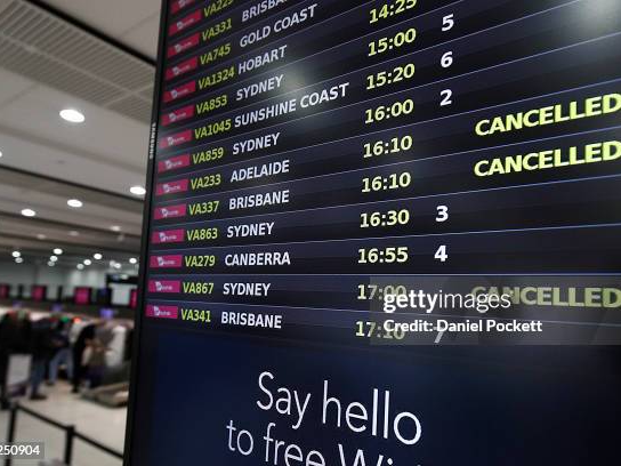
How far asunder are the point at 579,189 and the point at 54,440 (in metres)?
6.41

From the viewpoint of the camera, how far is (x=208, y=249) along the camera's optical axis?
1.31m

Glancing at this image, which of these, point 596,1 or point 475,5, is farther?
point 475,5

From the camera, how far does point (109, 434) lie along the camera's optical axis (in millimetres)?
6146

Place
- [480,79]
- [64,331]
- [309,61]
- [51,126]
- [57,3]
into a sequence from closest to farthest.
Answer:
[480,79], [309,61], [57,3], [51,126], [64,331]

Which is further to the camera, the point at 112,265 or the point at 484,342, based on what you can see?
the point at 112,265

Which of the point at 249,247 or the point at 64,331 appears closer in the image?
the point at 249,247

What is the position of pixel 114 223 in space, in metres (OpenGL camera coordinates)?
(-4.81, 0.24, -11.78)

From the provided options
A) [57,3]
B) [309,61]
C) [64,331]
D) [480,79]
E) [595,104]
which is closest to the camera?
[595,104]

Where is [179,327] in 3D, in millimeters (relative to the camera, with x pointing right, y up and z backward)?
(-361, -260, -1327)

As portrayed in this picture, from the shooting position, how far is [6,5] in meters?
2.85

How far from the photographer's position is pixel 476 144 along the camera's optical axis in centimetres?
85

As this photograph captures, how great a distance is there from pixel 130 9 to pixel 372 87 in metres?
2.44

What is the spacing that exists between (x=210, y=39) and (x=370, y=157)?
2.55 feet

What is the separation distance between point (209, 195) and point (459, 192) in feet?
2.41

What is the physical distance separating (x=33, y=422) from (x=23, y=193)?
4266 millimetres

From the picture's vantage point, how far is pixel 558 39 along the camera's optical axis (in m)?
0.79

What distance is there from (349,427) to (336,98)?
699 millimetres

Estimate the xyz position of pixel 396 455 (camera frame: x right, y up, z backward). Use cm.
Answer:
(15, -39, -85)

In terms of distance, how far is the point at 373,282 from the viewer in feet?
3.08

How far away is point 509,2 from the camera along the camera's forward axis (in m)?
0.86

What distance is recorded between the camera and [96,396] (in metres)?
8.03

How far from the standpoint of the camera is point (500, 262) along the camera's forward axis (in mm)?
779
